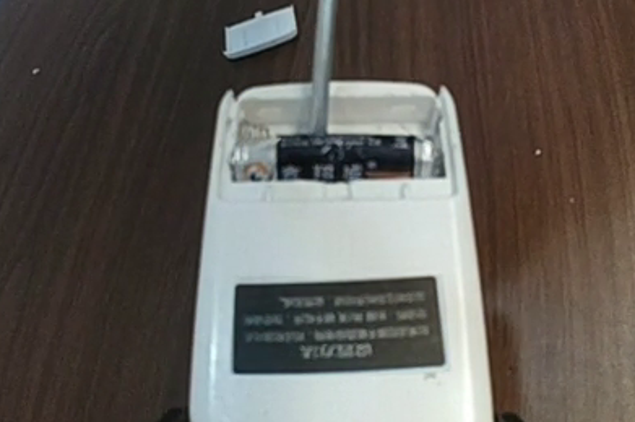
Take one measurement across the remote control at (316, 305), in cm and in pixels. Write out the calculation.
Real size ≈ 5.2 cm
Edge pixels: (195, 305), (483, 305)
Apparent size = 483 - 195 = 288 px
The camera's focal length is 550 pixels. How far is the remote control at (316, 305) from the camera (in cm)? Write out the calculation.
Depth = focal length × real size / apparent size = 550 × 5.2 / 288 = 9.9 cm
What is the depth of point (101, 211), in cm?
30.7
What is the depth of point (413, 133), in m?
0.124
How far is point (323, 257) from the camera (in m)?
0.099
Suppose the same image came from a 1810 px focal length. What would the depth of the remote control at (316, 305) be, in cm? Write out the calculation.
Depth = focal length × real size / apparent size = 1810 × 5.2 / 288 = 32.7 cm
